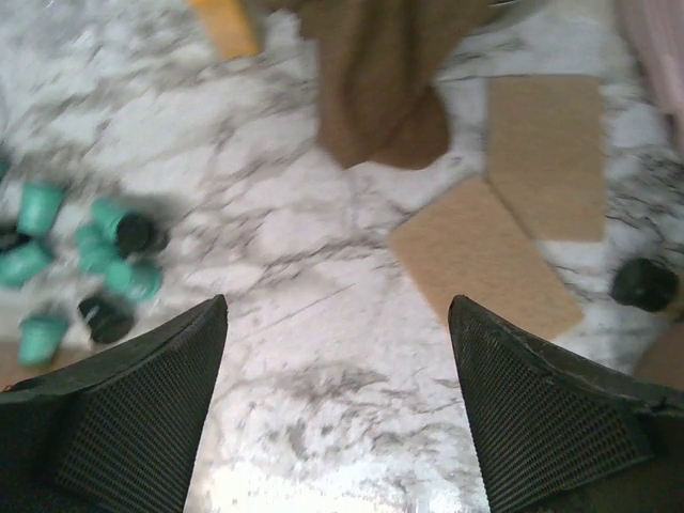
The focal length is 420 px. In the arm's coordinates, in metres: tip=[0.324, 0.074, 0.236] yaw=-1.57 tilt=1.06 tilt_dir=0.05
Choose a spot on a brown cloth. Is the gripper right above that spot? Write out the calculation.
Brown cloth: at (383, 48)
Going straight down, the gripper lands at: (359, 326)
Offset right in the image ≈ 0.023 m
Offset up in the image ≈ 0.184 m
Image right, in the arm's axes = (cos(yaw), sin(yaw)) = (cos(-1.57), sin(-1.57)) = (0.001, -1.000)
Image up, in the arm's axes = (-sin(yaw), cos(yaw)) = (1.000, 0.001)
Move = offset right · image right + offset up · image up = 0.023 · (0.001, -1.000) + 0.184 · (1.000, 0.001) = (0.184, -0.023) m
Target = tip + move = (0.324, 0.074) + (0.184, -0.023) = (0.508, 0.051) m
Length of the move = √(0.184² + (-0.023)²) = 0.185 m
Lined up (within 0.02 m)? 0.185 ≥ 0.02, so no
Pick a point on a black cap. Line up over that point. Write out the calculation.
Black cap: at (644, 285)
Going straight down, the gripper lands at: (359, 326)
Offset right in the image ≈ 0.220 m
Offset up in the image ≈ 0.029 m
Image right, in the arm's axes = (cos(yaw), sin(yaw)) = (cos(-1.57), sin(-1.57)) = (0.001, -1.000)
Image up, in the arm's axes = (-sin(yaw), cos(yaw)) = (1.000, 0.001)
Move = offset right · image right + offset up · image up = 0.220 · (0.001, -1.000) + 0.029 · (1.000, 0.001) = (0.029, -0.220) m
Target = tip + move = (0.324, 0.074) + (0.029, -0.220) = (0.353, -0.146) m
Length of the move = √(0.029² + (-0.220)²) = 0.222 m
Already lined up (within 0.02 m)? 0.222 ≥ 0.02, so no
